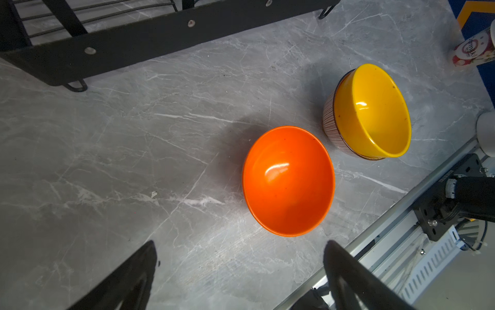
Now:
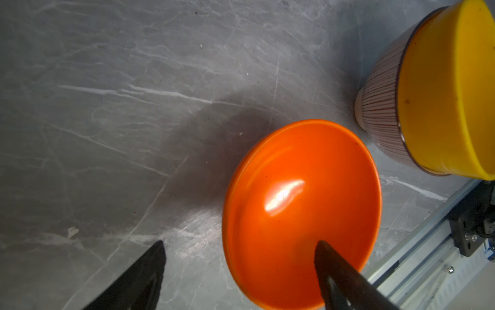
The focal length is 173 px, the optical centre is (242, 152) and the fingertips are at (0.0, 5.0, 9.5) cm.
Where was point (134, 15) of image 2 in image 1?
[193, 78]
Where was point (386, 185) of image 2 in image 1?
[353, 178]
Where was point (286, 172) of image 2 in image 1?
[277, 160]
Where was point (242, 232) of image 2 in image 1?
[252, 191]
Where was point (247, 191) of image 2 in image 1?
[254, 168]
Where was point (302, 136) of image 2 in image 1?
[282, 135]
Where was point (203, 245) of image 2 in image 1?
[227, 210]
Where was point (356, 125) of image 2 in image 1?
[324, 135]
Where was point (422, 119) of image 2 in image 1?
[347, 124]
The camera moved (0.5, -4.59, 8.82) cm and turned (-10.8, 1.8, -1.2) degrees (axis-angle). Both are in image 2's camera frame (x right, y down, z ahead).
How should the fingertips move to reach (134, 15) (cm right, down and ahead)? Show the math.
In image 1: (193, 78)
Lens distortion: small
With the camera's turn undone = (193, 78) rotated by (10.8, -1.8, 1.2) degrees = (183, 33)
Parallax in x = 183 − 134 = 49 px
Pixels from centre = 183 − 242 = -59 px
Depth = (focal length × move right − pixels from centre × move ahead) / parallax = (173 × 0.5 − (-59) × 8.82) / 49 = (86.5 − (-520.38)) / 49 = 606.88 / 49 = 12.4 cm
Right of the camera ≈ -7.7 cm
Down from the camera ≈ -9.1 cm
Offset = (right, down, depth) − fingertips = (-7.7, -9.1, 12.4) − (0.0, 5.0, 9.5) = (-7.7, -14.1, 2.9) cm
If I closed now, would that point be between the fingertips? no
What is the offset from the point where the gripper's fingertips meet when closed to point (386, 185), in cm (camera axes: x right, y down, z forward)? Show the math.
In image 1: (353, 178)
Lens distortion: small
With the camera's turn undone = (353, 178) rotated by (10.8, -1.8, 1.2) degrees = (344, 147)
Parallax in x = 344 − 386 = -42 px
Pixels from centre = 344 − 242 = 102 px
Depth = (focal length × move right − pixels from centre × move ahead) / parallax = (173 × 0.5 − 102 × 8.82) / (-42) = (86.5 − 899.64) / (-42) = -813.14 / (-42) = 19.4 cm
Right of the camera = (x − centre x) × depth / focal length = (386 − 242) × 19.4 / 173 = 16.1 cm
Down from the camera = (y − centre y) × depth / focal length = (185 − 152) × 19.4 / 173 = 3.7 cm
Offset = (right, down, depth) − fingertips = (16.1, 3.7, 19.4) − (0.0, 5.0, 9.5) = (16.1, -1.3, 9.9) cm
If I closed now, would that point be between the fingertips? no
